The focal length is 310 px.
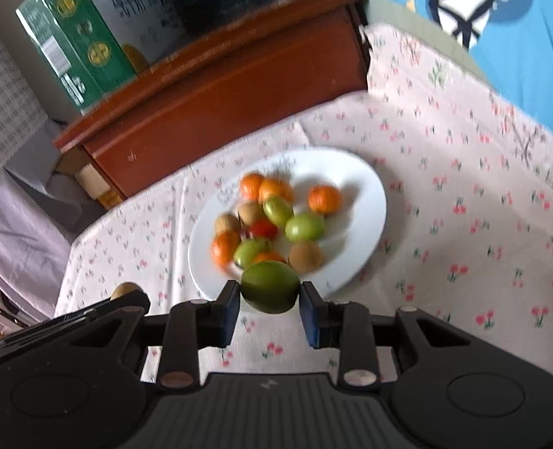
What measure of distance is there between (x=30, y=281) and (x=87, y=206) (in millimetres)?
239

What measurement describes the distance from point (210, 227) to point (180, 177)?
15.7 cm

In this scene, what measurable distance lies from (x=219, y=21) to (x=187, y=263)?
1.337 ft

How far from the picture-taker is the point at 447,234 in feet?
0.745

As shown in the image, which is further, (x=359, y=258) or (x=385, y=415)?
(x=359, y=258)

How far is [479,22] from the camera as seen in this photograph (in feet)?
0.496

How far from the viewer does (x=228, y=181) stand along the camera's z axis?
399 millimetres

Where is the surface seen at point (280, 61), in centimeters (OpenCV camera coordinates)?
(0.6, -21.4, 36.8)

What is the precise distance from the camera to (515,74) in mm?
146

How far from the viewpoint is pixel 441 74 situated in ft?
0.777

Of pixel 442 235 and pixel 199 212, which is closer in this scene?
pixel 442 235

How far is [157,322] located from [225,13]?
0.605 metres

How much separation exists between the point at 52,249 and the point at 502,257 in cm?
76.4

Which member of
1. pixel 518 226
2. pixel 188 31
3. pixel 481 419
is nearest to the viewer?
pixel 481 419

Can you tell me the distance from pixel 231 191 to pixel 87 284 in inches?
10.09

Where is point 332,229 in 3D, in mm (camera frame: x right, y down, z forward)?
(50, 5, 275)

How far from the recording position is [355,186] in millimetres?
293

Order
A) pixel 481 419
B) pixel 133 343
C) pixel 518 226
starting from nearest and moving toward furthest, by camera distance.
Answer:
pixel 481 419, pixel 133 343, pixel 518 226

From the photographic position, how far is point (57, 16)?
24.9 cm

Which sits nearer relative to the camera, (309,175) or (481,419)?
(481,419)

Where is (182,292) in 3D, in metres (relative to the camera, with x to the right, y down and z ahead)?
(-0.096, 0.070, 0.304)

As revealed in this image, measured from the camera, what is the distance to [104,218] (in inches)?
18.91

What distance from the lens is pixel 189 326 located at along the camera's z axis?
3.12 inches
